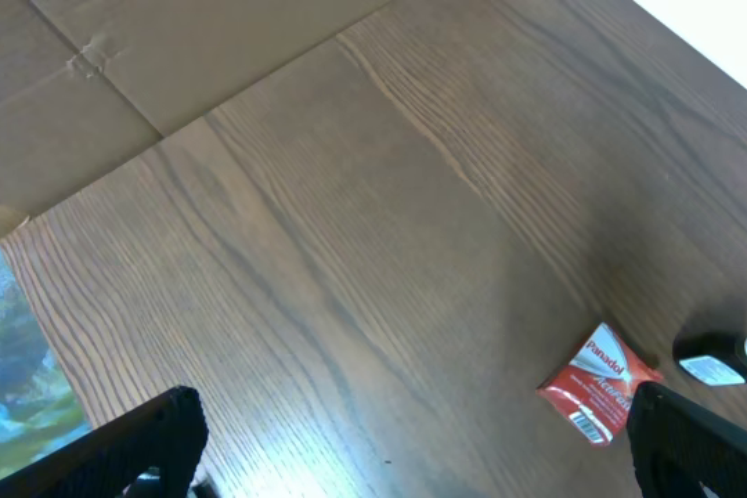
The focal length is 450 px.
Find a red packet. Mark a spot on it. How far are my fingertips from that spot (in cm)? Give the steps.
Where the fingertips would meet: pixel (401, 408), depth: about 9.5 cm
Red packet: pixel (591, 389), depth: about 39.5 cm
Forward = object depth - fingertip depth = 39.5 - 9.5 = 30.0 cm
Right of the fingertips: about 16.4 cm
Down from the fingertips: about 9.0 cm
Distance = sqrt(forward^2 + right^2 + down^2) = sqrt(30.0^2 + 16.4^2 + 9.0^2) = 35.4 cm
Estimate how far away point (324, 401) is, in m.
0.429
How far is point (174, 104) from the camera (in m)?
0.545
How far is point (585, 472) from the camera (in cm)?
40.5
